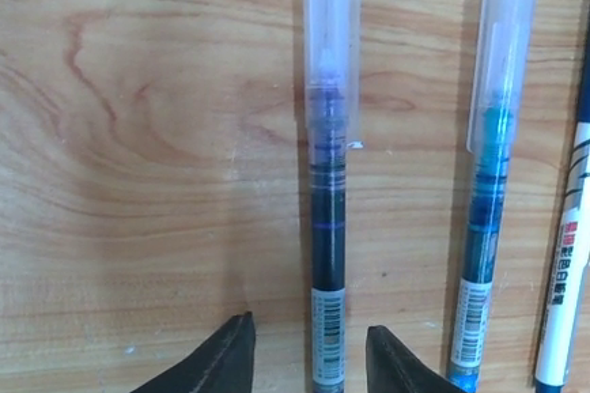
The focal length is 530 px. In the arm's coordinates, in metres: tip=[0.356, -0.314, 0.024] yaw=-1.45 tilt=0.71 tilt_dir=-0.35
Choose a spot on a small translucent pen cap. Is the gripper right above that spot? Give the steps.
Small translucent pen cap: at (509, 10)
Going straight down, the gripper lands at: (296, 321)
Error right in the picture ≈ 0.053 m
Error up in the picture ≈ 0.087 m
Picture right, in the arm's axes = (cos(yaw), sin(yaw)) = (cos(-1.45), sin(-1.45)) = (0.121, -0.993)
Picture up, in the arm's axes = (-sin(yaw), cos(yaw)) = (0.993, 0.121)
Move = error right × picture right + error up × picture up = 0.053 × (0.121, -0.993) + 0.087 × (0.993, 0.121) = (0.093, -0.042) m
New position = tip + move = (0.356, -0.314) + (0.093, -0.042) = (0.449, -0.356) m
Distance to move = √(0.093² + (-0.042)²) = 0.102 m
Lined up (within 0.02 m)? 0.102 ≥ 0.02, so no
